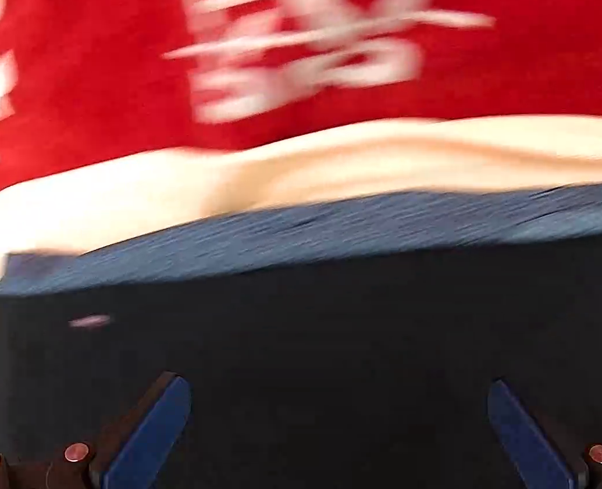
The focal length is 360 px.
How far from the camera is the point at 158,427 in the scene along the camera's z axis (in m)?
0.087

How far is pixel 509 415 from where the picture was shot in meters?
0.081

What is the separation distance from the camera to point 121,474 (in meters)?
0.063

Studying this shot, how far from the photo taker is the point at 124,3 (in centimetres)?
11.6

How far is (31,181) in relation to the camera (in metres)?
0.209

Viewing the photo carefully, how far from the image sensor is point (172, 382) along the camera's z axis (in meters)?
0.101

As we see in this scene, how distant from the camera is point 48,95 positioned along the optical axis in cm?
15.8

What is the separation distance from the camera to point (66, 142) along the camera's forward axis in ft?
0.597

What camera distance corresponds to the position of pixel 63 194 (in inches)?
8.41
